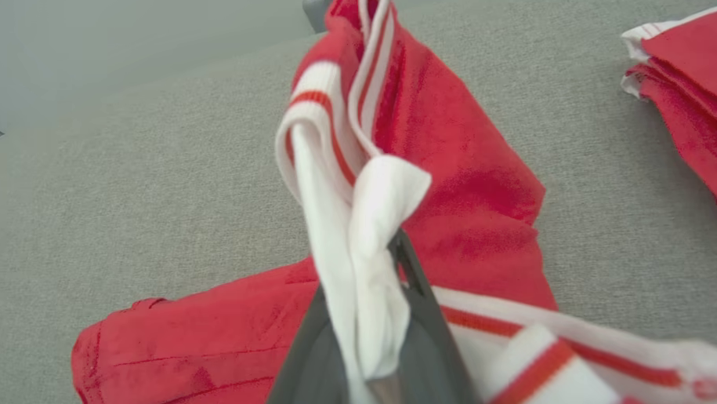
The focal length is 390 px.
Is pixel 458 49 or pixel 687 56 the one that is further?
pixel 458 49

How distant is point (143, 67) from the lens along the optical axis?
79.7cm

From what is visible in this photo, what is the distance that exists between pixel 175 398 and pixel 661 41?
0.33m

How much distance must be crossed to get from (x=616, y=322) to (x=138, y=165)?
0.38 m

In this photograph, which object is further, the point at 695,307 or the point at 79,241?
the point at 79,241

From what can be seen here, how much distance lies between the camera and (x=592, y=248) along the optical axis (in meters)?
0.20

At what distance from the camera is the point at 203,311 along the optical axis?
211 millimetres

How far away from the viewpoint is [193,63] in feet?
2.55

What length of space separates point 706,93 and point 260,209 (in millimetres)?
263

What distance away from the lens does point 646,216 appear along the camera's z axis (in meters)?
0.20

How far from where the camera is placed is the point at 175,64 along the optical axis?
0.78m

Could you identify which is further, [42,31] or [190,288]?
[42,31]

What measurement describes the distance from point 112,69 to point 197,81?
0.56 m

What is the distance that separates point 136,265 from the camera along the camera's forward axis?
298 millimetres

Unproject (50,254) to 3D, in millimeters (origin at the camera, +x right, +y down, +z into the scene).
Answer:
(-280, 48, 342)

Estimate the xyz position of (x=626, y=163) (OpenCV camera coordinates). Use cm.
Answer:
(15.1, -2.2, 21.8)

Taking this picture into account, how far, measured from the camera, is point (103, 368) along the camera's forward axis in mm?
218

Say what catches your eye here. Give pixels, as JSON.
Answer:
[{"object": "garment", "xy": [451, 163]}]
